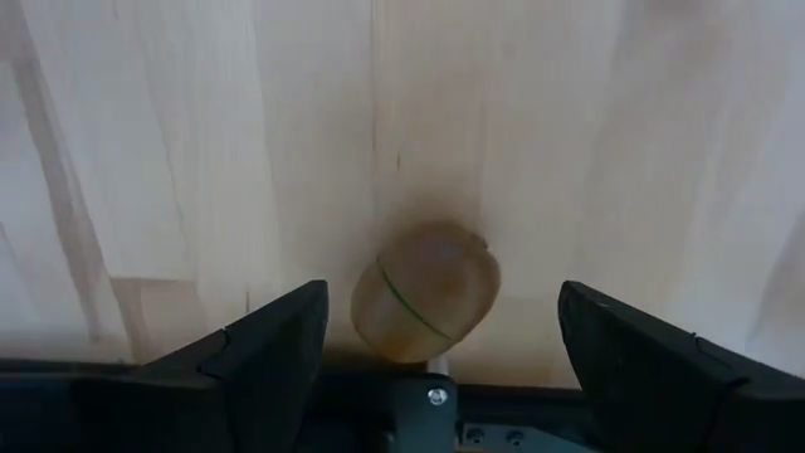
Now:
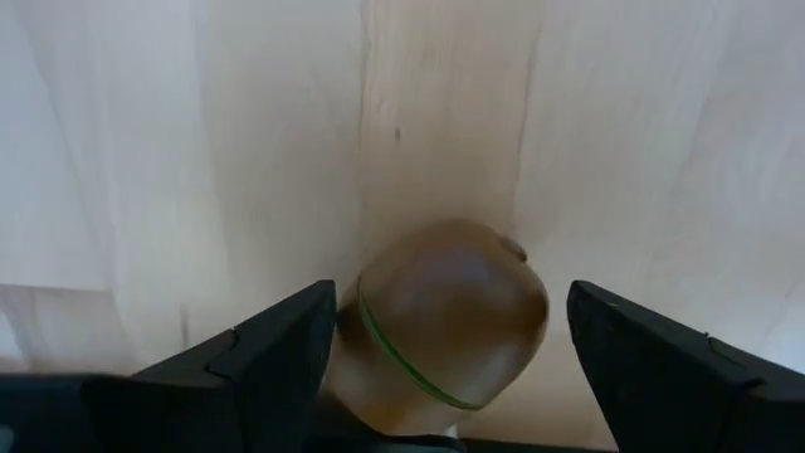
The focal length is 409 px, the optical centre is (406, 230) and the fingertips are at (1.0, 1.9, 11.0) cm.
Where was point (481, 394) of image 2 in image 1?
[457, 331]
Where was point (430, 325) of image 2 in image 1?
[425, 293]
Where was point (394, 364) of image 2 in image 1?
[403, 310]
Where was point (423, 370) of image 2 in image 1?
[420, 315]
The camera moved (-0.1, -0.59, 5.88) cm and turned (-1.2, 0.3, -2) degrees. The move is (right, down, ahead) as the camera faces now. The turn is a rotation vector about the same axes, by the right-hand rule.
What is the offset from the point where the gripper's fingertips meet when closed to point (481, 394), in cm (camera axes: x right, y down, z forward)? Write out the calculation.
Same point in image 1: (457, 331)
Lens distortion: small
Corrected for the turn = (457, 331) rotated by (1.2, -0.3, 2) degrees = (451, 324)
Disparity in y = 324 − 394 = -70 px
Pixels from centre = 324 − 230 = 94 px
Depth = (focal length × move down − pixels from centre × move ahead) ÷ disparity = (409 × (-0.59) − 94 × 5.88) ÷ (-70) = (-241.31 − 552.72) ÷ (-70) = -794.03 ÷ (-70) = 11.3 cm
Right of the camera = (x − centre x) × depth ÷ focal length = (481 − 406) × 11.3 ÷ 409 = 2.1 cm
Down from the camera = (y − centre y) × depth ÷ focal length = (394 − 230) × 11.3 ÷ 409 = 4.5 cm
Offset = (right, down, depth) − fingertips = (2.1, 4.5, 11.3) − (1.0, 1.9, 11.0) = (1.1, 2.6, 0.3) cm
Would the fingertips close on that exact spot? no
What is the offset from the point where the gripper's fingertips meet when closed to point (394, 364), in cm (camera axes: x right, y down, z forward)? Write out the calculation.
Same point in image 1: (403, 310)
Lens distortion: small
Corrected for the turn = (403, 310) rotated by (1.2, -0.3, 2) degrees = (398, 301)
Disparity in y = 301 − 364 = -63 px
Pixels from centre = 301 − 230 = 71 px
Depth = (focal length × move down − pixels from centre × move ahead) ÷ disparity = (409 × (-0.59) − 71 × 5.88) ÷ (-63) = (-241.31 − 417.48) ÷ (-63) = -658.79 ÷ (-63) = 10.5 cm
Right of the camera = (x − centre x) × depth ÷ focal length = (394 − 406) × 10.5 ÷ 409 = -0.3 cm
Down from the camera = (y − centre y) × depth ÷ focal length = (364 − 230) × 10.5 ÷ 409 = 3.4 cm
Offset = (right, down, depth) − fingertips = (-0.3, 3.4, 10.5) − (1.0, 1.9, 11.0) = (-1.3, 1.5, -0.5) cm
Would the fingertips close on that exact spot? maybe
